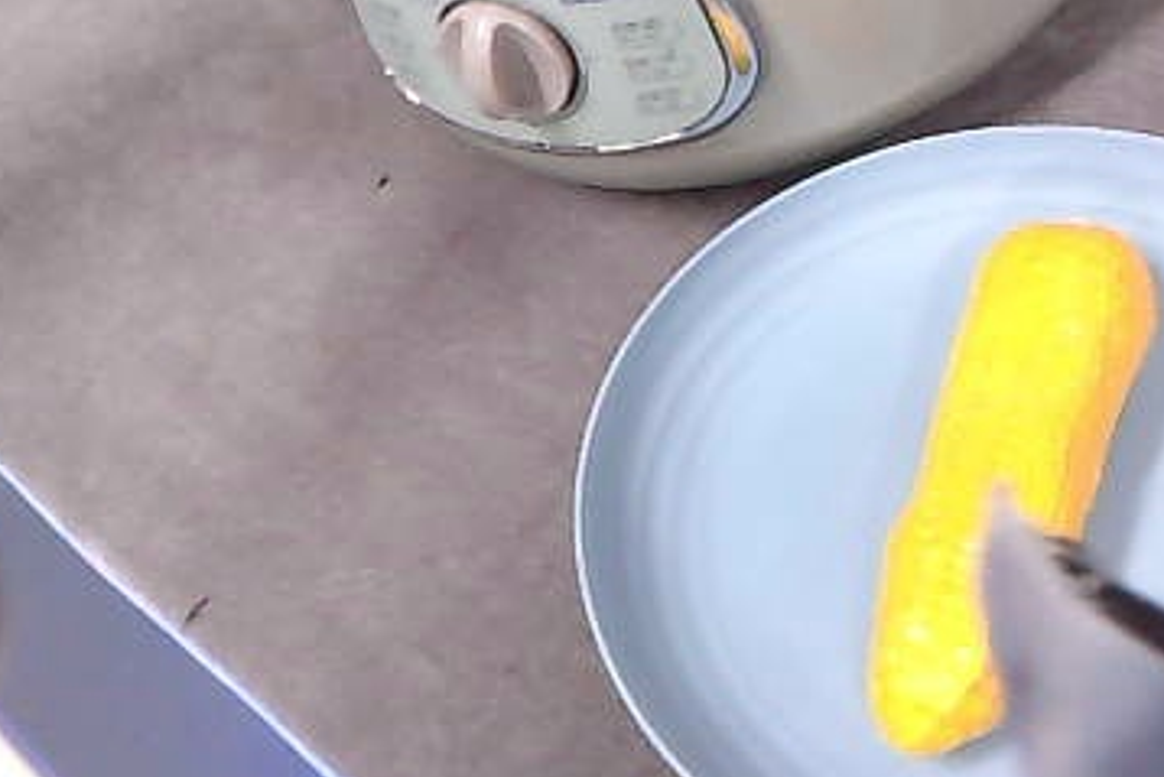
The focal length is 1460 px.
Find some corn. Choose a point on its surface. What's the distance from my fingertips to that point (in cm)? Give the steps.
Where the fingertips would meet: pixel (496, 560), depth ≈ 13.4 cm
Corn: pixel (1061, 313), depth ≈ 33.1 cm
Ahead = object depth - fingertip depth = 33.1 - 13.4 = 19.7 cm
Right of the fingertips ≈ 12.7 cm
Down from the fingertips ≈ -1.8 cm
Straight-line distance = √(ahead² + right² + down²) = √(19.7² + 12.7² + (-1.8)²) = 23.5 cm
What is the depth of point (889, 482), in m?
0.360
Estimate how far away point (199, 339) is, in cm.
48.3
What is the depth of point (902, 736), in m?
0.308
